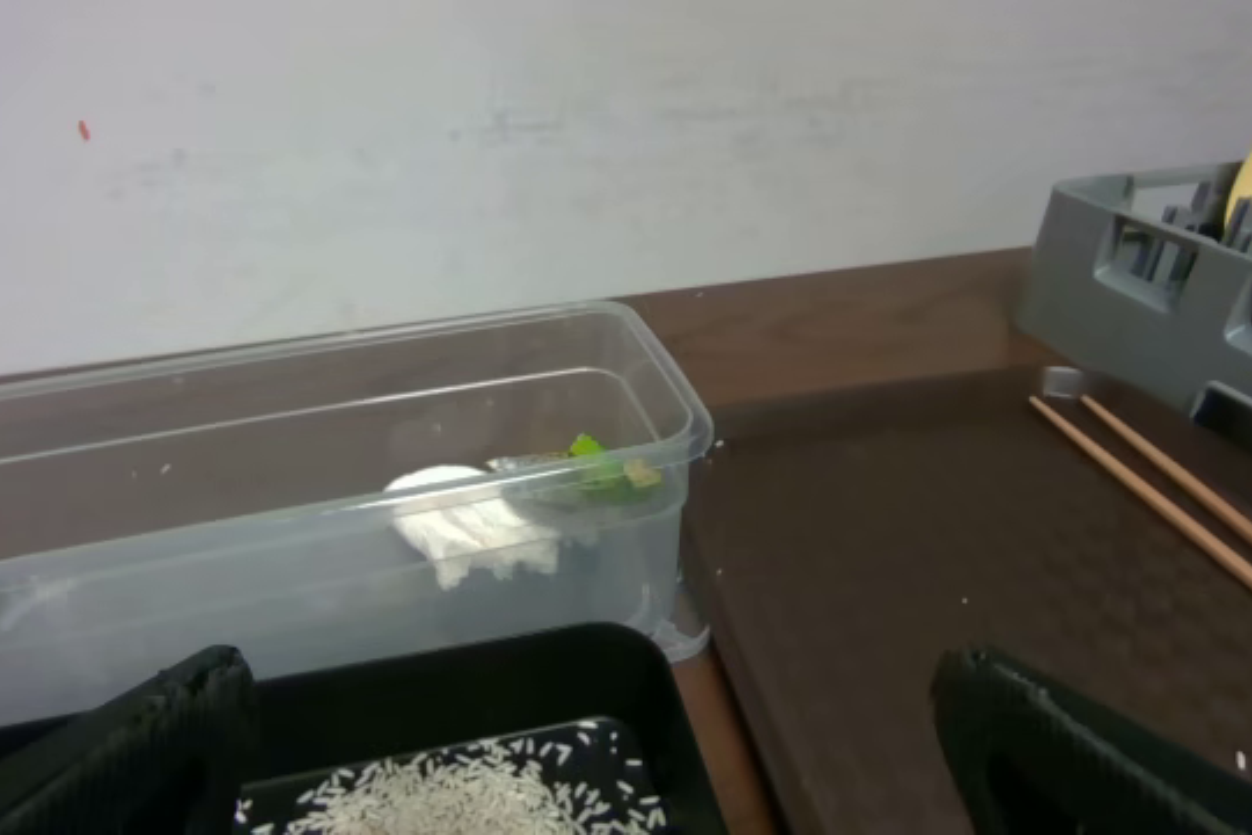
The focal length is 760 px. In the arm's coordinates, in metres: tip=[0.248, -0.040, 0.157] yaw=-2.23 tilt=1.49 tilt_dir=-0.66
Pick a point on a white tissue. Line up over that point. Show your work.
White tissue: pixel (481, 534)
Going straight down, the gripper lands: below the picture
Gap right in the picture ≈ -0.040 m
Gap up in the picture ≈ 0.138 m
Picture right, in the arm's axes = (cos(yaw), sin(yaw)) = (cos(-2.23), sin(-2.23)) = (-0.612, -0.790)
Picture up, in the arm's axes = (-sin(yaw), cos(yaw)) = (0.790, -0.612)
Move = gap right * picture right + gap up * picture up = -0.040 * (-0.612, -0.790) + 0.138 * (0.790, -0.612) = (0.134, -0.053) m
Target = tip + move = (0.248, -0.040) + (0.134, -0.053) = (0.382, -0.093) m
Length of the move = sqrt(0.134^2 + (-0.053)^2) = 0.144 m
Already lined up (within 0.02 m)? 0.144 >= 0.02, so no
